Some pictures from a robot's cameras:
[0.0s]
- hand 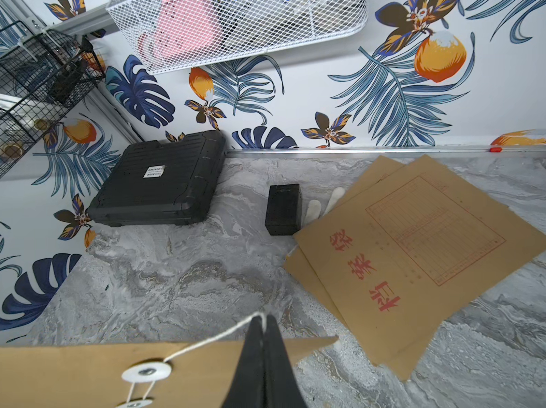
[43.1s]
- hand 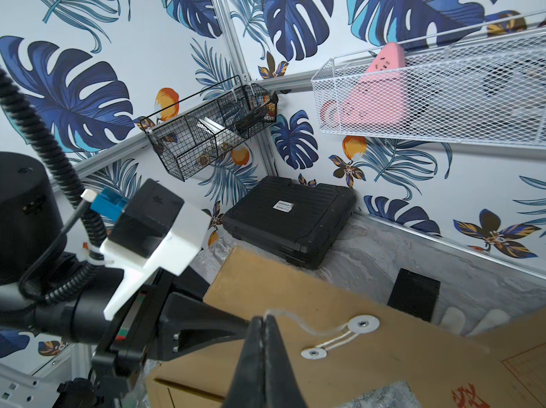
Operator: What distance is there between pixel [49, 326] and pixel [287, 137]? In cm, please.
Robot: Around 76.3 cm.
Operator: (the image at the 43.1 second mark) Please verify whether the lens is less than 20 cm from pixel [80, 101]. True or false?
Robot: False
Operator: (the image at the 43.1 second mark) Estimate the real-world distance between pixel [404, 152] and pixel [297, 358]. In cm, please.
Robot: Roughly 50.4 cm.
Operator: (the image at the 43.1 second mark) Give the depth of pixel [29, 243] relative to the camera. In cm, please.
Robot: 14.6 cm.
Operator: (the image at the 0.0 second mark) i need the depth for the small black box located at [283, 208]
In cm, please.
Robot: Estimated at 50.2 cm.
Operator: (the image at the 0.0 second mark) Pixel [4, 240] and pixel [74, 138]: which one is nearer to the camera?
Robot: I'd say pixel [4, 240].
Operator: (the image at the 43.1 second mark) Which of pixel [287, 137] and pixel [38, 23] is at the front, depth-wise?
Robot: Pixel [38, 23] is in front.
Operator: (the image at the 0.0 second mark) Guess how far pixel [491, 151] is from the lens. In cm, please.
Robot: The depth is 50.6 cm.
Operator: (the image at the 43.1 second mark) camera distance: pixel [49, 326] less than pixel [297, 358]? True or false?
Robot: True
